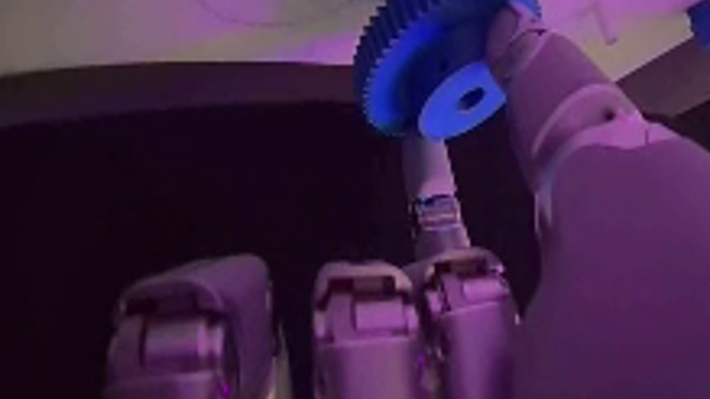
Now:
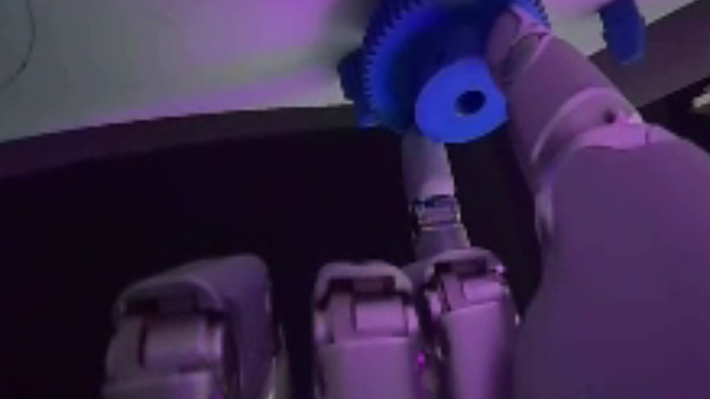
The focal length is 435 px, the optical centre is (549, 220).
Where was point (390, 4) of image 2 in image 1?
moved
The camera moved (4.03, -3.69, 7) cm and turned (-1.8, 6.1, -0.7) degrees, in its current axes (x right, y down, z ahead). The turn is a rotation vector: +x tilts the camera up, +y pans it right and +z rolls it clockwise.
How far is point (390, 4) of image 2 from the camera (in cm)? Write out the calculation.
Match in image 1: it moved, so can't triangulate
Estimated depth ≈ 11.4 cm
